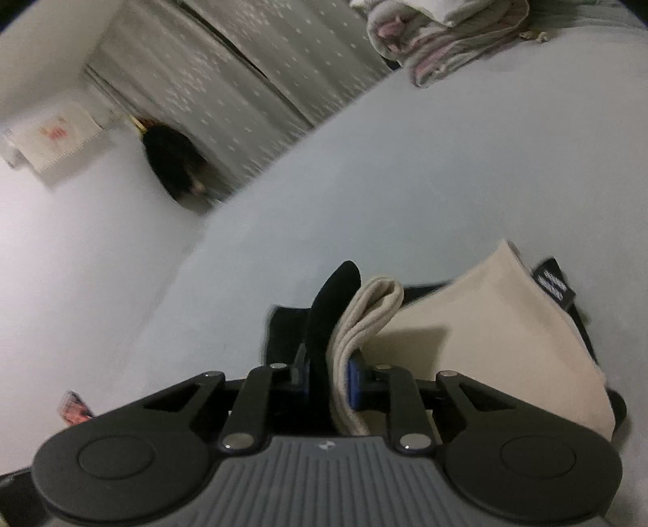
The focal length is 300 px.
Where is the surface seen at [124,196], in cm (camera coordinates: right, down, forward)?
(-181.2, -75.1, 222.5)

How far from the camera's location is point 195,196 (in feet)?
9.38

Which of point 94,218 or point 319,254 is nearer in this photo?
point 319,254

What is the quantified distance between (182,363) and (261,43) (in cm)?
246.6

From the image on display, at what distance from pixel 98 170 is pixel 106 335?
4.978 ft

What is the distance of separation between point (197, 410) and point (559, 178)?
340 mm

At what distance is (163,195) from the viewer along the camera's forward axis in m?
2.59

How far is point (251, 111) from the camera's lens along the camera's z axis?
7.616 ft

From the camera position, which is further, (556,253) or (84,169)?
(84,169)

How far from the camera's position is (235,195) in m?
1.72

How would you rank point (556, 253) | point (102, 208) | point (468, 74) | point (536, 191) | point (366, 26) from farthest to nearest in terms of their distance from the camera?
point (102, 208), point (366, 26), point (468, 74), point (536, 191), point (556, 253)

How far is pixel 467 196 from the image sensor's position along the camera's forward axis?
31.4 centimetres

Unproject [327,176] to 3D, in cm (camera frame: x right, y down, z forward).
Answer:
(0.6, -25.1, 71.6)

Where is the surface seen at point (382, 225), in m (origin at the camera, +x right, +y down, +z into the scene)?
(0.078, -0.073, 0.404)

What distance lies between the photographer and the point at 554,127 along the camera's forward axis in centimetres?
25.9

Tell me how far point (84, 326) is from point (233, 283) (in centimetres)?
173.5

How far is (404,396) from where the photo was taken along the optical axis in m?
0.08

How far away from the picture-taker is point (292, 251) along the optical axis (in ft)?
1.84

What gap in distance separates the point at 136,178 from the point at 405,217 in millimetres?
2913

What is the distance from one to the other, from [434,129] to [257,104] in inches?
91.10

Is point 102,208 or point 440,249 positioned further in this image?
point 102,208

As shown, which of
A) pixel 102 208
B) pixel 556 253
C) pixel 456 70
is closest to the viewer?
pixel 556 253

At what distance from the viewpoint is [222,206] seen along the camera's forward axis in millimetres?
1806
